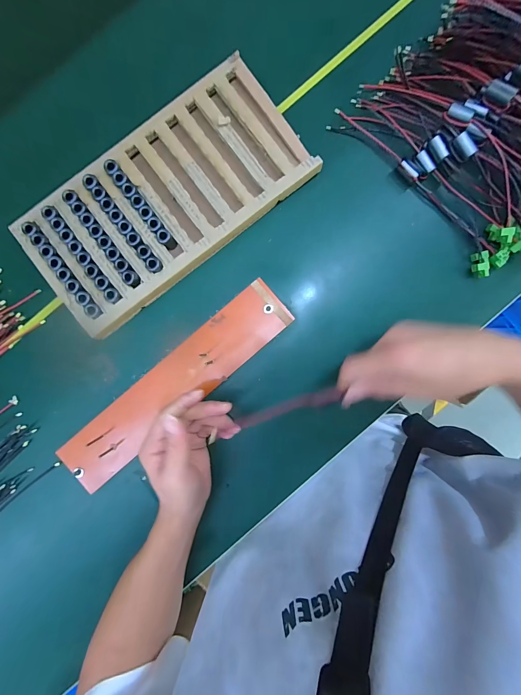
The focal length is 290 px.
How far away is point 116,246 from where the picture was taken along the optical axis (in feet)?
1.15

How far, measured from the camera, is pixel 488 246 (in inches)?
14.63

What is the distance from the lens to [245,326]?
0.37 m

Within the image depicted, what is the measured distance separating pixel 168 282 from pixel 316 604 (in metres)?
0.35

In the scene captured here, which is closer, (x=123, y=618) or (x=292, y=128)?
(x=123, y=618)

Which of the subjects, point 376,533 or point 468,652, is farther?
point 376,533

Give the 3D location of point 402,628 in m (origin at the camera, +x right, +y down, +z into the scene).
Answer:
(0.086, 0.170, 0.174)

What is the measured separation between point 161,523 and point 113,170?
420 millimetres

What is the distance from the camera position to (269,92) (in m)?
0.37

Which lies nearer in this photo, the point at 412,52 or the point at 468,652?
the point at 468,652

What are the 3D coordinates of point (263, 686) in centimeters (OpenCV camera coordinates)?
(0.2, 23.0, 19.5)

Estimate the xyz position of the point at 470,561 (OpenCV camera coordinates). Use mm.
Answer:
(138, 140, 188)

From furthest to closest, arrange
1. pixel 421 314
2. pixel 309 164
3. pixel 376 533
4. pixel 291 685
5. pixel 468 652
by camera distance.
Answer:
pixel 421 314 > pixel 309 164 > pixel 376 533 > pixel 291 685 > pixel 468 652

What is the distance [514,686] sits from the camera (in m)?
0.13

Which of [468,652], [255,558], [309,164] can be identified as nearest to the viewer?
[468,652]

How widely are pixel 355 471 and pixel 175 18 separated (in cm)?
63.5

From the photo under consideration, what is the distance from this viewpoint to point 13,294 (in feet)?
1.27

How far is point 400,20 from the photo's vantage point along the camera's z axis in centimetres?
37.5

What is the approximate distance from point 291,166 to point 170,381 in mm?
311

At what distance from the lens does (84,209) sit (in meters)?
0.35

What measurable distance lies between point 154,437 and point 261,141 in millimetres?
372

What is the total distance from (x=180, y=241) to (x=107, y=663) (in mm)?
476

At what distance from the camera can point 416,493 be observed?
0.916 ft
